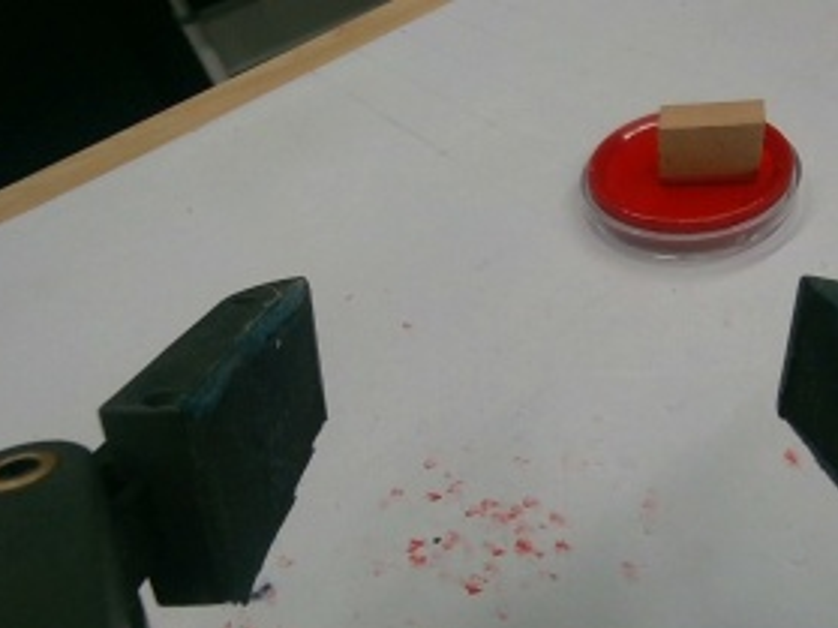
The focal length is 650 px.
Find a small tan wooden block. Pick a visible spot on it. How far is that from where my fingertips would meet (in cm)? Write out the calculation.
Where the fingertips would meet: at (548, 332), depth ≈ 10.8 cm
Small tan wooden block: at (707, 130), depth ≈ 22.3 cm
Ahead = object depth − fingertip depth = 22.3 − 10.8 = 11.5 cm
Right of the fingertips ≈ 6.0 cm
Down from the fingertips ≈ -7.5 cm
Distance = √(ahead² + right² + down²) = √(11.5² + 6.0² + (-7.5)²) = 15.0 cm
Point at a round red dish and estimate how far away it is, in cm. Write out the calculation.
Pixel: (704, 217)
Edges: (584, 176), (790, 198)
Span in pixels = √((790 − 584)² + (198 − 176)²) = 207 px
Real span ≈ 7.5 cm
Depth = focal length × real span ÷ span in pixels = 650 × 7.5 ÷ 207 = 23.6 cm
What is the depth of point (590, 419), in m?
0.199
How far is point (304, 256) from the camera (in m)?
0.279
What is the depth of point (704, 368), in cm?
20.3
